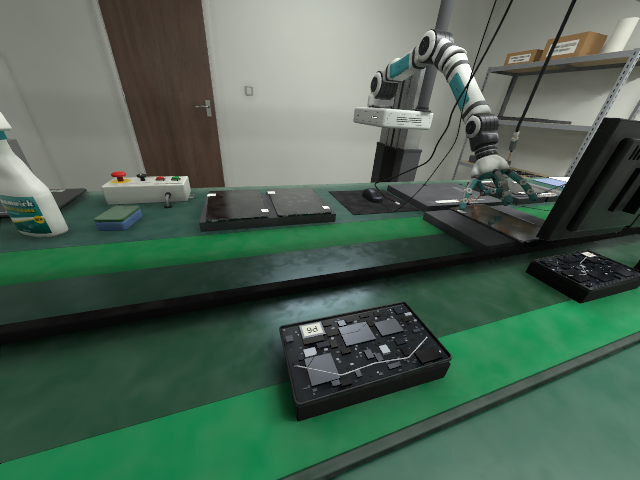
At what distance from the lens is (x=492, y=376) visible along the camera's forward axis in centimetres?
32.7

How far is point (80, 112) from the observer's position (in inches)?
87.87

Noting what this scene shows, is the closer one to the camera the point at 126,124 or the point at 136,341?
the point at 136,341

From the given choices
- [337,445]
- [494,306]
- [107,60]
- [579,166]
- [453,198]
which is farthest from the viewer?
[107,60]

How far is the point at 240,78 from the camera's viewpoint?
249.5 centimetres

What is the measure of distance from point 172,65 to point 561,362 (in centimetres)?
318.5

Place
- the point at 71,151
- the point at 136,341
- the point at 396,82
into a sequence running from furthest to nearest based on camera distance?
1. the point at 71,151
2. the point at 396,82
3. the point at 136,341

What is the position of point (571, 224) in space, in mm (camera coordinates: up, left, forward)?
(37, -598, 574)

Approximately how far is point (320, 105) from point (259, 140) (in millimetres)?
835

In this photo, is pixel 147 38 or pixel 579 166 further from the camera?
pixel 147 38

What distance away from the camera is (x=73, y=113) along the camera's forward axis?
222.0 cm

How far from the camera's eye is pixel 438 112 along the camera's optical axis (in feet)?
11.15

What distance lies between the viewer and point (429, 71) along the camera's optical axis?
1.09 metres

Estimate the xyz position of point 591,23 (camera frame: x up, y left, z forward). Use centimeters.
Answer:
(198.7, -249.2, 221.4)

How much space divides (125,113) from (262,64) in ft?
4.67

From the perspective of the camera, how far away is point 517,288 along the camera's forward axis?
0.51 m

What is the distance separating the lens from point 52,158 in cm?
232.0

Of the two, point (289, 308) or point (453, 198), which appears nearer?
point (289, 308)

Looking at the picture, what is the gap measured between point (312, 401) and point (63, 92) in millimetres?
3295

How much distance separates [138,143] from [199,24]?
1272 mm

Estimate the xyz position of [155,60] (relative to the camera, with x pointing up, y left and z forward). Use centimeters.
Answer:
(166.0, 152.1, 223.0)

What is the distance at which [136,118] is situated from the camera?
7.812 ft

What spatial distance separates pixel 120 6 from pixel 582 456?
11.159 ft
